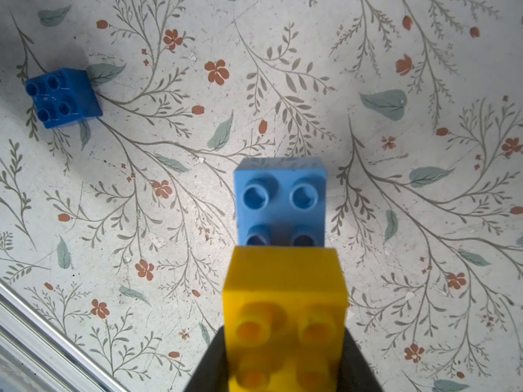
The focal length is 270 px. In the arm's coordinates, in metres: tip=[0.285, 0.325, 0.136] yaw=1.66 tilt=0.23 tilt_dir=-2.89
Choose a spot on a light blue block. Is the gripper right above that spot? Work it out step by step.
Light blue block: pixel (280, 203)
Going straight down, the gripper lands at: (287, 341)
Gap right in the image ≈ -0.003 m
Gap up in the image ≈ 0.045 m
Image right, in the arm's axes = (cos(yaw), sin(yaw)) = (cos(1.66), sin(1.66)) = (-0.089, 0.996)
Image up, in the arm's axes = (-sin(yaw), cos(yaw)) = (-0.996, -0.089)
Move = gap right * image right + gap up * image up = -0.003 * (-0.089, 0.996) + 0.045 * (-0.996, -0.089) = (-0.045, -0.007) m
Goal = tip + move = (0.285, 0.325) + (-0.045, -0.007) = (0.240, 0.318) m
Length of the move = sqrt((-0.045)^2 + (-0.007)^2) = 0.046 m
Lined up (within 0.02 m)? 0.046 >= 0.02, so no
